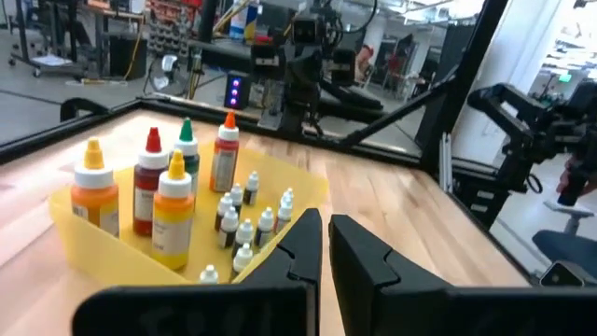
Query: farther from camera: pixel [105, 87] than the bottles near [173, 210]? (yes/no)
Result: Yes.
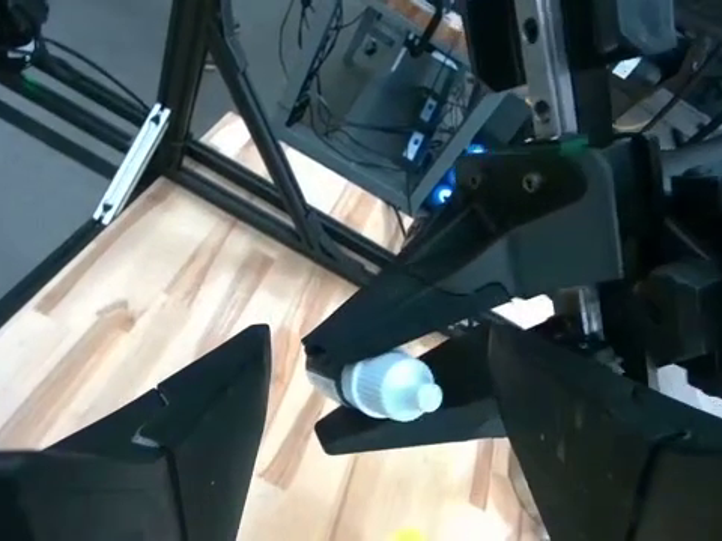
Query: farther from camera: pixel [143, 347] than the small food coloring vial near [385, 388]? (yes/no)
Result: Yes.
